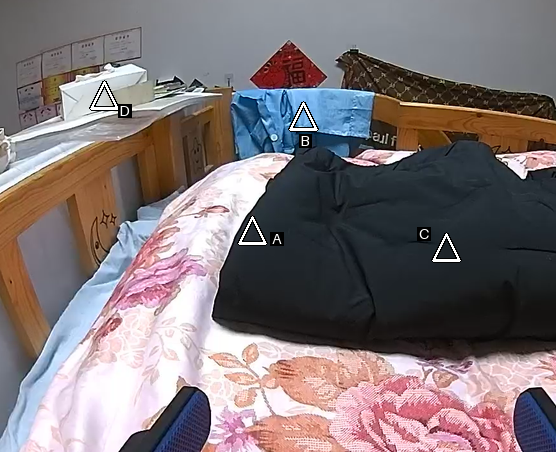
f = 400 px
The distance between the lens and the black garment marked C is 12.4 in.
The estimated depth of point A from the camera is 14.5 in.
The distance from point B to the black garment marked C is 36.6 in.
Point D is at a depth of 34.9 in.
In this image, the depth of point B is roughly 46.1 in.
